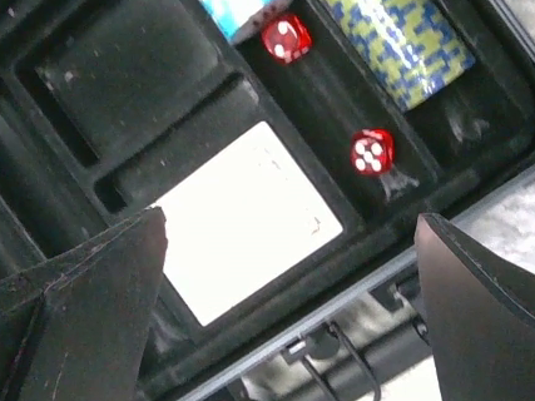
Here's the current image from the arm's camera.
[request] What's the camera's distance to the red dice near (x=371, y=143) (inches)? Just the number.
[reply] 10
